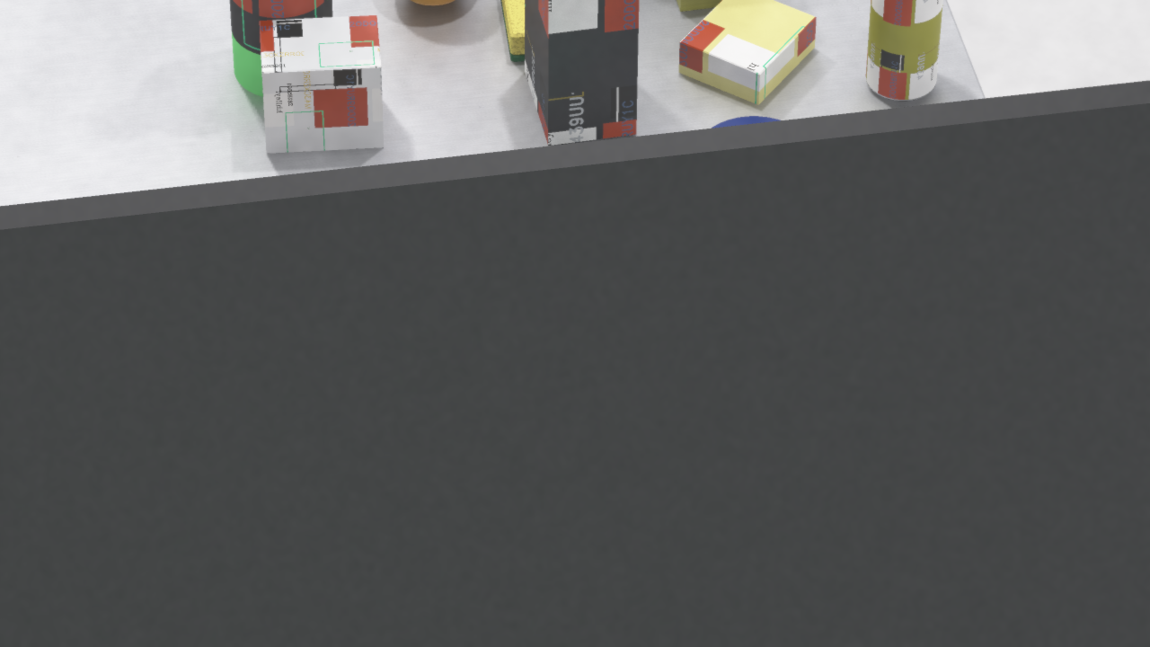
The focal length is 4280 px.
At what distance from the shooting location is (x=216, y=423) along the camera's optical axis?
247.2 centimetres

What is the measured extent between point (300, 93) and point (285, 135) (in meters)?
0.040

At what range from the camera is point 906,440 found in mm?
2582

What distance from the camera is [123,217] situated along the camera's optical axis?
2.356 meters

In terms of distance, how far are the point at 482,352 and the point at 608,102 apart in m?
0.694

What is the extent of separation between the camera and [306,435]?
2.491 m

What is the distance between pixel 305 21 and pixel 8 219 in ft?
2.657

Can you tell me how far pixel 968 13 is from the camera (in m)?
4.569

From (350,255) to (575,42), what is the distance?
720 mm

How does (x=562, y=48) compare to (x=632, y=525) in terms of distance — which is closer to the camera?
(x=632, y=525)

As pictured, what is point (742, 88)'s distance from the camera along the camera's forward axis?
10.462 feet

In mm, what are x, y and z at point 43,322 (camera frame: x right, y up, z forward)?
(-298, 1, 2397)

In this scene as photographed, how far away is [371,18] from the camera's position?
314.1cm

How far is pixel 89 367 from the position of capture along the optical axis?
2.426m

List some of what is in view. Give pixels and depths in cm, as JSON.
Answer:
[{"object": "box", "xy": [322, 84], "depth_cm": 310.5}]

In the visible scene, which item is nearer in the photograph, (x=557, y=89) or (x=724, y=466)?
(x=724, y=466)

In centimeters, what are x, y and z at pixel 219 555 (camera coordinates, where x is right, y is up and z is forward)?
(-21.1, -13.8, 254.4)
